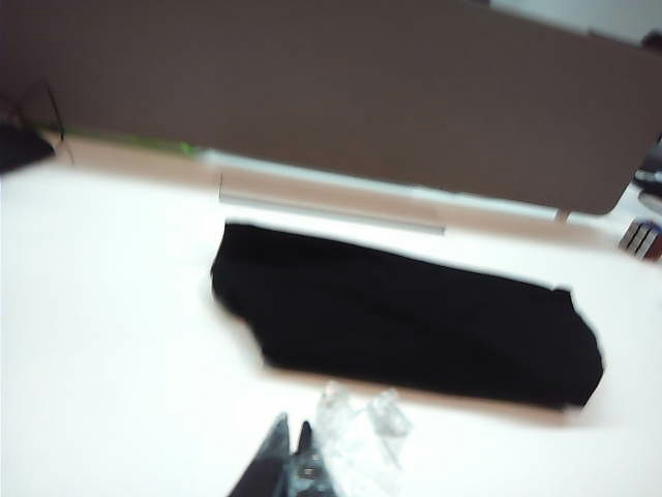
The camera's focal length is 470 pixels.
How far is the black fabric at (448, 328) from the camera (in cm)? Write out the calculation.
Physical size ≈ 44.3 cm
Endpoints: (213, 286), (600, 356)
Apparent size = √((600 - 213)² + (356 - 286)²) = 393 px
Depth = focal length × physical size / apparent size = 470 × 44.3 / 393 = 53.0 cm
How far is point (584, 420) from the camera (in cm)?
48.3
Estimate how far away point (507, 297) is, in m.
0.61
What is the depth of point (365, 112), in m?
0.77
